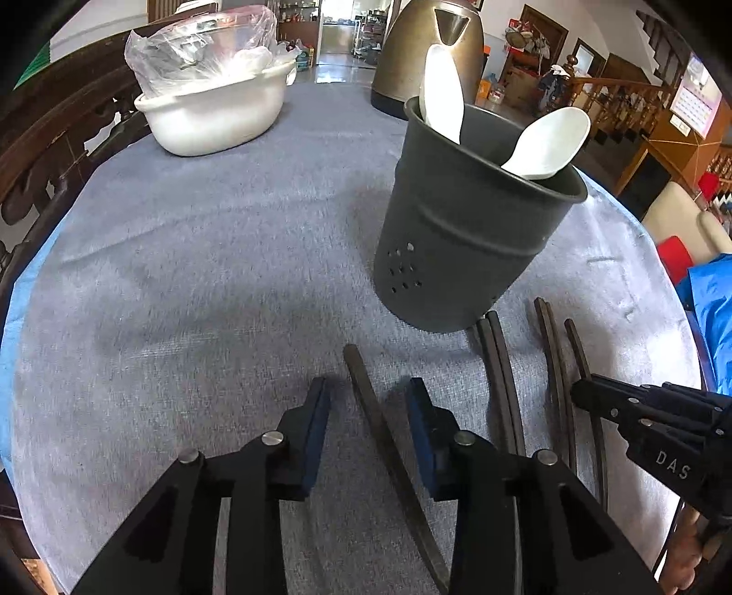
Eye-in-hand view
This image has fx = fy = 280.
Operator: Depth-wise, which is further back, pixel [424, 506] or pixel [271, 207]?
Robot: pixel [271, 207]
Operator: Which is nearer to us in this shot, pixel [225, 503] or pixel [128, 330]?
Robot: pixel [225, 503]
Operator: How far away does pixel [207, 312] sit from the point where this was shot?
Robot: 13.8 centimeters
Operator: Estimate the distance between the camera and pixel [322, 137].
Robot: 25.4 centimeters
Operator: What distance separates pixel [273, 284] from the camera?
Robot: 15.3 centimeters
Operator: Pixel [207, 312] to pixel [322, 137], how far?
Robot: 22.4 centimeters
Operator: Pixel [128, 330] from pixel [225, 503], distance?
Robot: 11.2 centimeters
